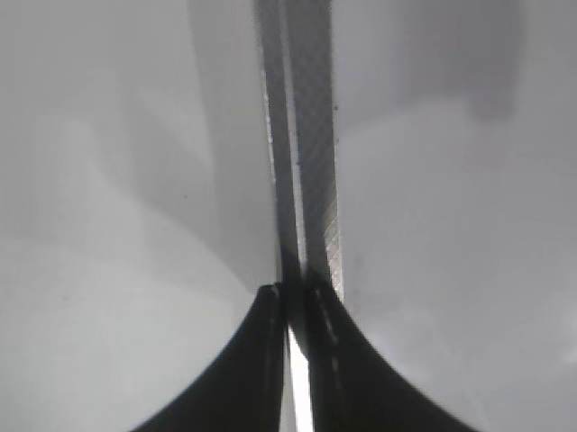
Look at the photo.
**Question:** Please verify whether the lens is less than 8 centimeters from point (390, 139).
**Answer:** no

